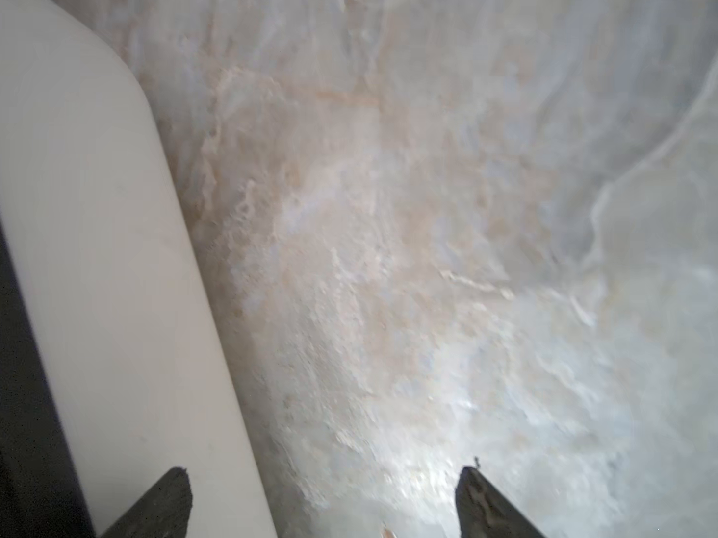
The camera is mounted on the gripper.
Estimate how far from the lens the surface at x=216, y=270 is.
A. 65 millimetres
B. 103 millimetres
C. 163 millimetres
C
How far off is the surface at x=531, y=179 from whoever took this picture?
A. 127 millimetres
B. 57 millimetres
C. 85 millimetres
A
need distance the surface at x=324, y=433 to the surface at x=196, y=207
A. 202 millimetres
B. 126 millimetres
B
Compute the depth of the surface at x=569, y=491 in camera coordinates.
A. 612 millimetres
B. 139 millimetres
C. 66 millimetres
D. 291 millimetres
B
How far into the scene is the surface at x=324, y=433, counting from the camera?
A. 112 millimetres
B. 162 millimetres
B
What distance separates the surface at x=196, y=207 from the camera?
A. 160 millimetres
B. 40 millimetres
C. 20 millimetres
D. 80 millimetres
A
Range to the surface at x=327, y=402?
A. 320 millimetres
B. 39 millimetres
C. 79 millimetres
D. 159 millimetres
D
